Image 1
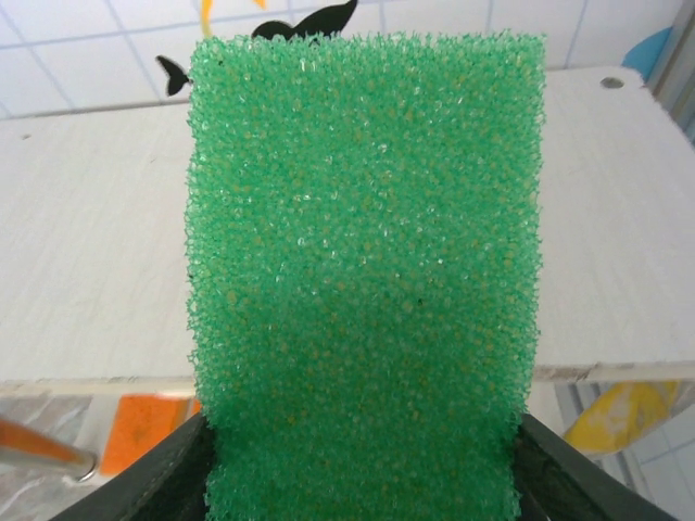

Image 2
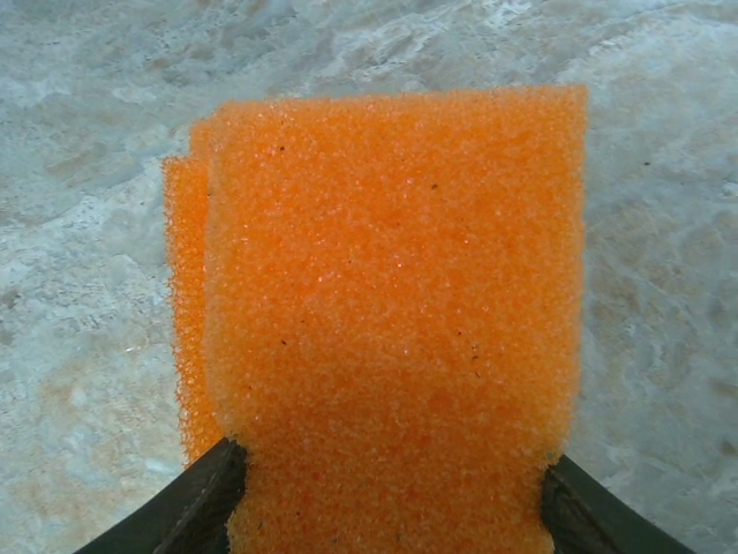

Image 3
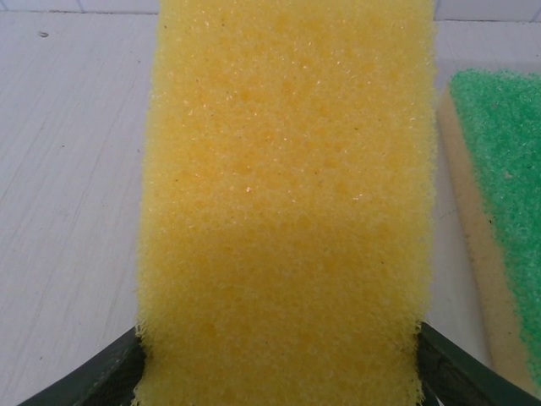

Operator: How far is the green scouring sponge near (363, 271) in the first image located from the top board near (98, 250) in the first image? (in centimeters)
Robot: Looks like 19.3 centimeters.
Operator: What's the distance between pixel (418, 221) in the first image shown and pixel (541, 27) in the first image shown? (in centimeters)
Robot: Around 33.3 centimeters.
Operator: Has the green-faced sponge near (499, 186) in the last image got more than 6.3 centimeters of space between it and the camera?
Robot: yes
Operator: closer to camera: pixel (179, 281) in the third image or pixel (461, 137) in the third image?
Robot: Pixel (179, 281) in the third image is closest.
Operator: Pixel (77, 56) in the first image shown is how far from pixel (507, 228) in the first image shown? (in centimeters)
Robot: 40.3 centimeters or so.
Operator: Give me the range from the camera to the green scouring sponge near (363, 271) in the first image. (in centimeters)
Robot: Around 7.7 centimeters.
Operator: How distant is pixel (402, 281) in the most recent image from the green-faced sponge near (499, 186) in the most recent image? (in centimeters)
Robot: I get 5.2 centimeters.
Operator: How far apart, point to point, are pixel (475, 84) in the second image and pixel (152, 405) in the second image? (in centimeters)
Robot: Close to 15.6 centimeters.
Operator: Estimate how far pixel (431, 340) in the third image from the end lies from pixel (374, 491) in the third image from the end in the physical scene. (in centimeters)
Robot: 3.0 centimeters or so.
